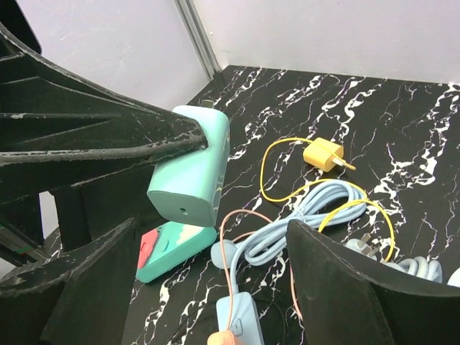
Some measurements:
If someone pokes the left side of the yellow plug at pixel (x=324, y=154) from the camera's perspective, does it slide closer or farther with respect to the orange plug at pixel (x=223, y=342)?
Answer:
farther
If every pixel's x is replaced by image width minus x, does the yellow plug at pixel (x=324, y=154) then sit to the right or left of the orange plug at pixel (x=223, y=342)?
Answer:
left
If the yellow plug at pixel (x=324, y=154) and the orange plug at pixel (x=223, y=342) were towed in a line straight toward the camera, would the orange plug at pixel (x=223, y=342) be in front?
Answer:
yes
